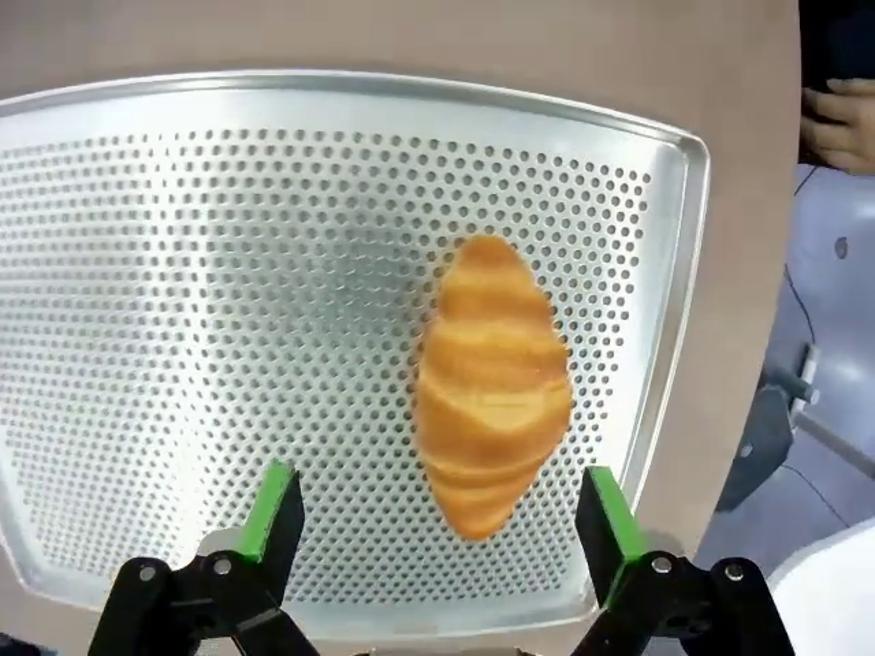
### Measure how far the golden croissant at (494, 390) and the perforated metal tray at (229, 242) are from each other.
Approximately 129 mm.

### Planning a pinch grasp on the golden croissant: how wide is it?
Approximately 64 mm.

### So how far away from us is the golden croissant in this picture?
188 mm or so.

